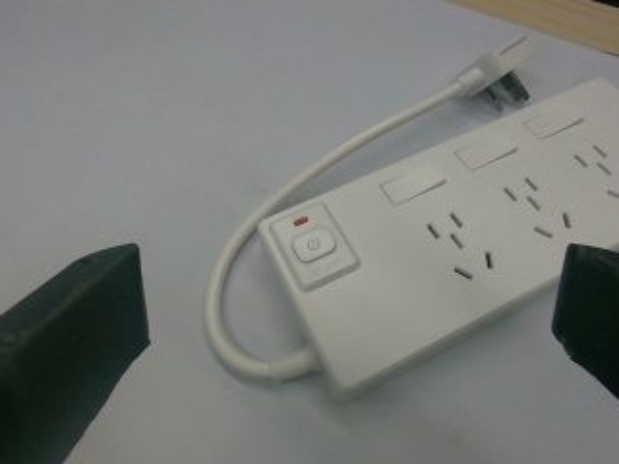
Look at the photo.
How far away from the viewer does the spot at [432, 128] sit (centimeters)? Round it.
25 centimetres
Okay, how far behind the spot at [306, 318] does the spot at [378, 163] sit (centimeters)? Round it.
7 centimetres
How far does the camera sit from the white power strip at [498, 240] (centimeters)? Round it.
19 centimetres
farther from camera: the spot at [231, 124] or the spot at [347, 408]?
the spot at [231, 124]
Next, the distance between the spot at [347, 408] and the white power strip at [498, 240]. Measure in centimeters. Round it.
10 centimetres
